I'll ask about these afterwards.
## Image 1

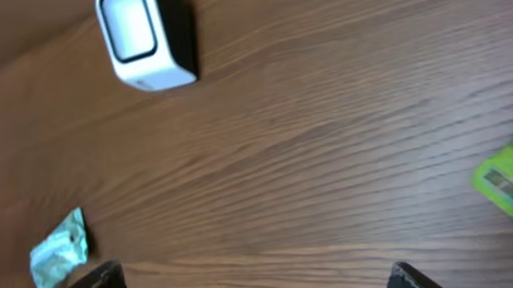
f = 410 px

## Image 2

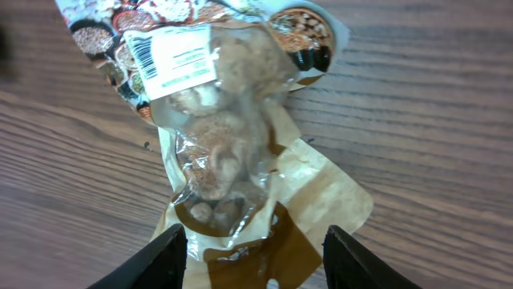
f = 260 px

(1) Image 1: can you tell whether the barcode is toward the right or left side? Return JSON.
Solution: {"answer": "right"}
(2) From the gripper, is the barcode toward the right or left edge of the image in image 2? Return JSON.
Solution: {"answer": "left"}
